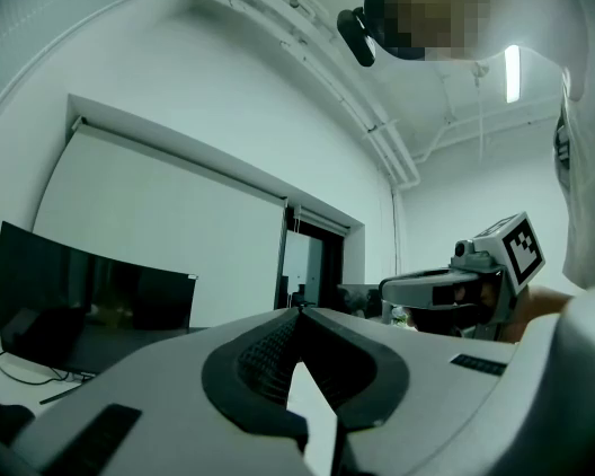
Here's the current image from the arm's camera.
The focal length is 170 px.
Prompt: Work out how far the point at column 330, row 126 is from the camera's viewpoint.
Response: 61.2 inches

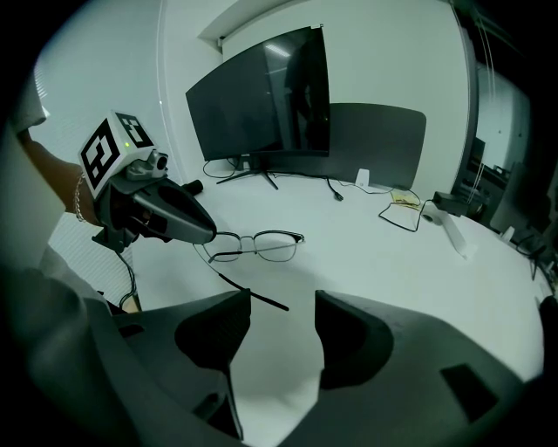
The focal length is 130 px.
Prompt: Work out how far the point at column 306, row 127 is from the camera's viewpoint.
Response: 12.5 inches

